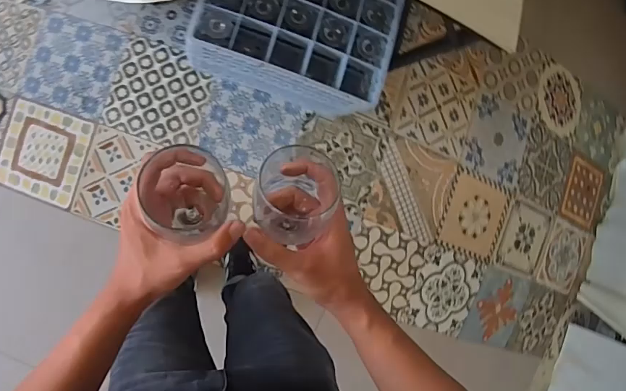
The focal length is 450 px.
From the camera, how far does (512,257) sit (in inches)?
67.37

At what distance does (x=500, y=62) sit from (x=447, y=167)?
1.659 ft

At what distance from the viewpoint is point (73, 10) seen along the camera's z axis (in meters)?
1.177

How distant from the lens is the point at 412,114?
4.961 feet

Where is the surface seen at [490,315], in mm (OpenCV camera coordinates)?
(756, 482, 1694)

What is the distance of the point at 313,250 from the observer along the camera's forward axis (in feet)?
1.400

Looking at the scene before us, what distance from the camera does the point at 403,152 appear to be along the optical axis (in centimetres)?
151.9

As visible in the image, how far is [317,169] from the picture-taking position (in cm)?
43.6

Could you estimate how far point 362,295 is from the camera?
44.6 centimetres

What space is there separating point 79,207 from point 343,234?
111.9 centimetres

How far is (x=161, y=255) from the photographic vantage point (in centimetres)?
37.4

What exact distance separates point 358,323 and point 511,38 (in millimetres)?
636

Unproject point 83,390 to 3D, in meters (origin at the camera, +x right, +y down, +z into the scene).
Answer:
(-0.214, 0.199, 0.367)

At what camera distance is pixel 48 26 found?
1.163m

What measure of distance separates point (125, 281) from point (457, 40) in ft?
2.808

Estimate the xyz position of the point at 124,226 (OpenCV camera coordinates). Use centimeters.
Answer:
(-17.2, 3.0, 38.3)
